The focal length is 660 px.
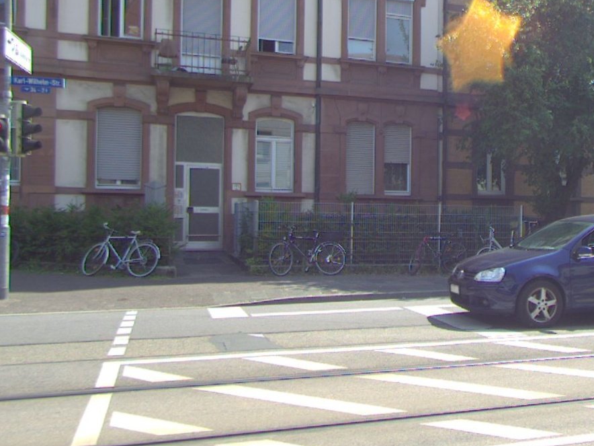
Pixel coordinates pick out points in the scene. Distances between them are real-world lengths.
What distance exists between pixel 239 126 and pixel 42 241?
581cm

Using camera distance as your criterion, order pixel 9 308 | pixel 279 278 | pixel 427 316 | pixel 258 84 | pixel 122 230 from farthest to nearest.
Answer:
1. pixel 258 84
2. pixel 122 230
3. pixel 279 278
4. pixel 9 308
5. pixel 427 316

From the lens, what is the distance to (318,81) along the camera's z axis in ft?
61.9

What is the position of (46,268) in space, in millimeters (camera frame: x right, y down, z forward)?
(-5160, 894, 14940)

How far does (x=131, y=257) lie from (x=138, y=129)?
4960mm

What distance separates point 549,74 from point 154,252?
10.1 meters

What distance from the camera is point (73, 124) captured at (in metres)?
17.8

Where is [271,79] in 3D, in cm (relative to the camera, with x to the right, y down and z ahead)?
(-64, -388, 1877)

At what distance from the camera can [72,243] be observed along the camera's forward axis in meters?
15.2

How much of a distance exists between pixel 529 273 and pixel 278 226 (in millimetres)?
7131

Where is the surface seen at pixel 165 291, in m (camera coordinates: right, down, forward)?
(-2.21, 1.13, 11.98)

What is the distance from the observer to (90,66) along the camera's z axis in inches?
700

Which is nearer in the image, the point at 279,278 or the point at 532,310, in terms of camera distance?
the point at 532,310

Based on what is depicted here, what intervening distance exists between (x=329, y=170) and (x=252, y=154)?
2.20 metres

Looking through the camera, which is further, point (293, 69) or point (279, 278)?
point (293, 69)

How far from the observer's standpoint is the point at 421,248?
14.6 m

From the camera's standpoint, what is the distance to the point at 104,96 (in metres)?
17.9

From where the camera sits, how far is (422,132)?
770 inches

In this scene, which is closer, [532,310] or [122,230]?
[532,310]

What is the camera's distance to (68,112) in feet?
58.4

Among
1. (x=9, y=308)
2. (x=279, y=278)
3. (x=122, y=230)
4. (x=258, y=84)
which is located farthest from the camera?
(x=258, y=84)

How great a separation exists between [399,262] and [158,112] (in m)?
7.79

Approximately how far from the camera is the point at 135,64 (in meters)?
18.0
